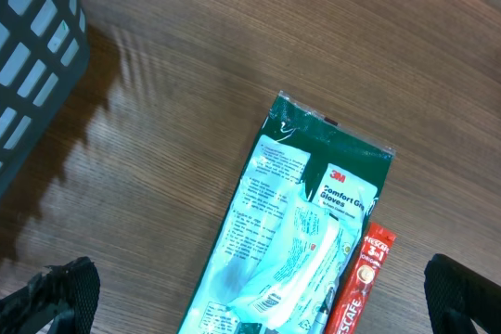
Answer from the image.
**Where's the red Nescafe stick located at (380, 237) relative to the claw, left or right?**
right

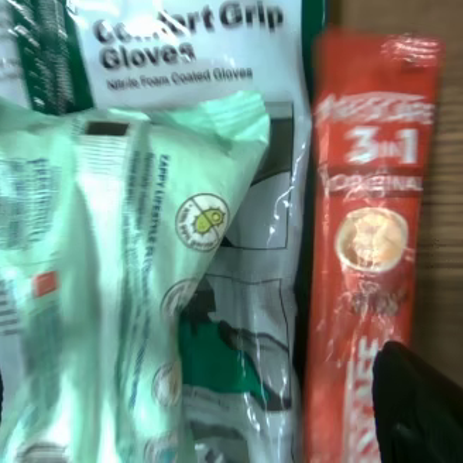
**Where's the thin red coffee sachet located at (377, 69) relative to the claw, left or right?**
right

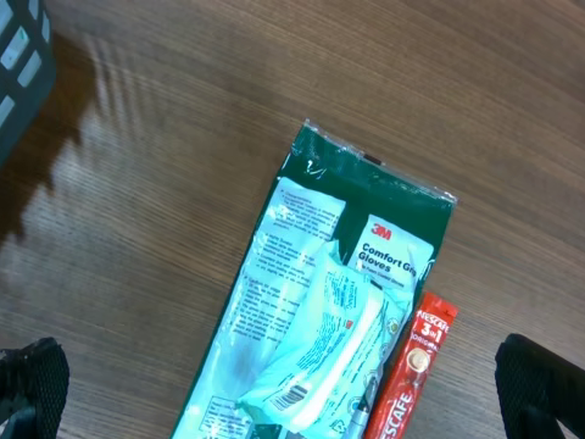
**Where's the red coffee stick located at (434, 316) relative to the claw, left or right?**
right

